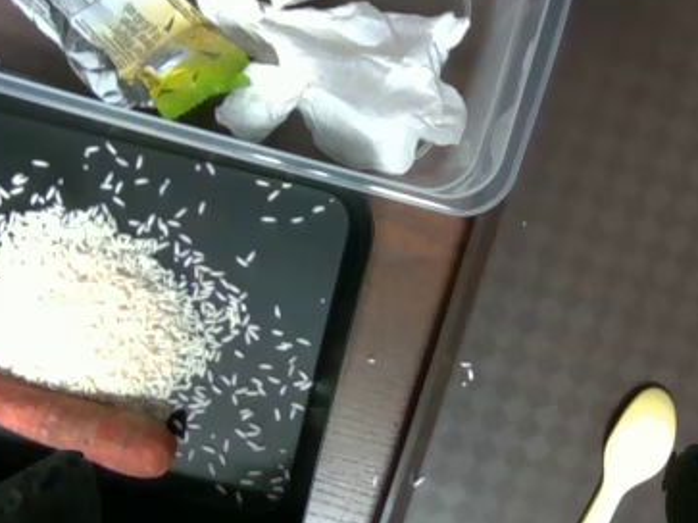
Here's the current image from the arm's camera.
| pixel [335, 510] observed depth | 32.4 cm. |
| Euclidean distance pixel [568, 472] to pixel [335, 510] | 12.3 cm. |
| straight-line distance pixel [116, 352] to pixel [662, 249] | 27.8 cm. |
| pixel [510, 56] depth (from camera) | 23.3 cm. |
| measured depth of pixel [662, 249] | 31.0 cm. |
